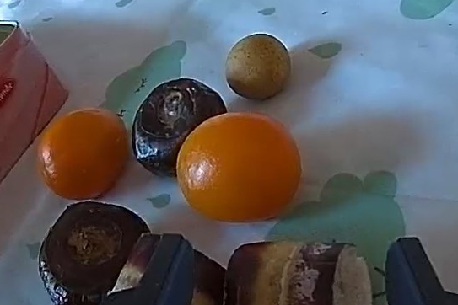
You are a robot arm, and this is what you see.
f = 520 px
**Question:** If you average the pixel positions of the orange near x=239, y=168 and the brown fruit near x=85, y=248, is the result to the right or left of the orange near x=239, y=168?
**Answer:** Left

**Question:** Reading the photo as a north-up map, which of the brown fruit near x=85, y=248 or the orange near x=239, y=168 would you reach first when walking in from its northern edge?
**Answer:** The orange

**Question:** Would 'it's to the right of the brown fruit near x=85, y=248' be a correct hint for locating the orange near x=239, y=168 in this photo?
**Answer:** Yes

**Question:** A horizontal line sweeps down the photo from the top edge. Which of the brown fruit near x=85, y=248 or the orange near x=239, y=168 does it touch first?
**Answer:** The orange

